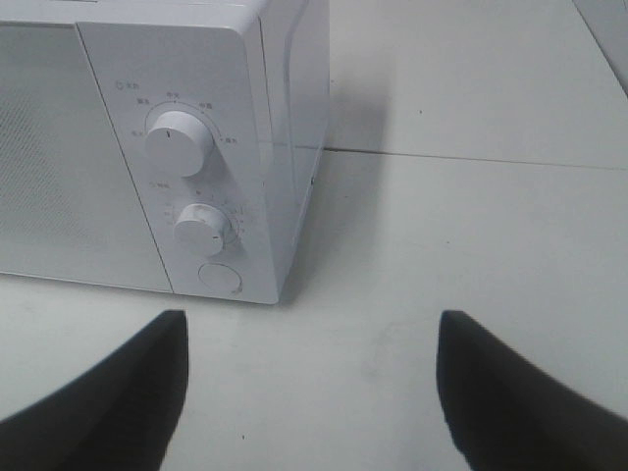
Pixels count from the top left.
Are the parallel jaws to the right of the round button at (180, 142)? Yes.
Which vertical direction in the frame gets the round button over to the timer knob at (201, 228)? down
In image terms, is the needed movement of the timer knob to the left or to the right to align it with the gripper? right
Which way in the image, up or down, should the robot move the microwave at (164, 122) to put it at the timer knob? down
Assuming the microwave at (164, 122) does not move, does the gripper need to slide leftward to line up with it? Yes.
Determine whether a 0.1 metres forward translation of the gripper leaves the fingertips short of the point level with the round button. Yes.
